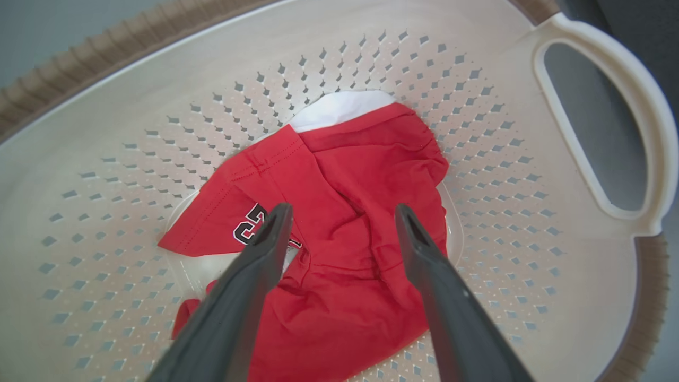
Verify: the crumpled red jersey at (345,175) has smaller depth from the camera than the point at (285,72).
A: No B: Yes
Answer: A
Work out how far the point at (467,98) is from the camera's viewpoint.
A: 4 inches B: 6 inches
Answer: B
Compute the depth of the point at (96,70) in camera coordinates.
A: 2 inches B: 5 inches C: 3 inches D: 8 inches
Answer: C
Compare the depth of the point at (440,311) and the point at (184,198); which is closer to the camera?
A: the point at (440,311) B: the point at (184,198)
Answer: A
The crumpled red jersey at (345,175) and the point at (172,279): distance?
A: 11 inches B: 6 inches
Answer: B
